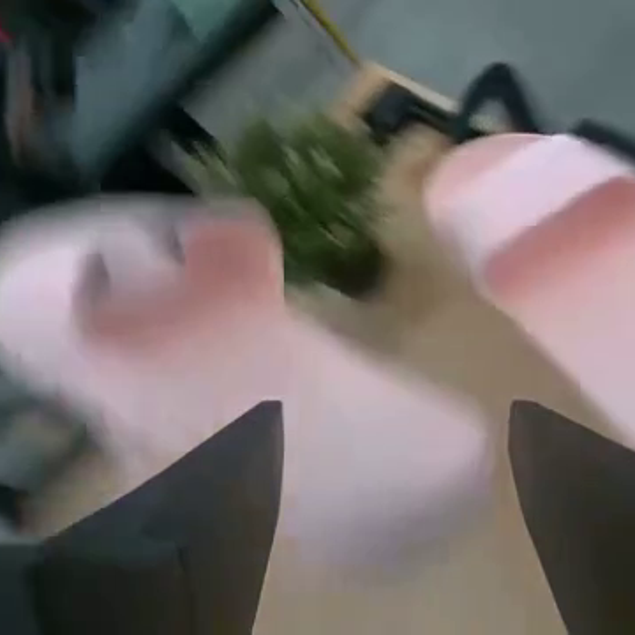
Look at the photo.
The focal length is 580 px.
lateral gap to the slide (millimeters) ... left: 89
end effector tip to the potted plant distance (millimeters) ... 382
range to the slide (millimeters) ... 220
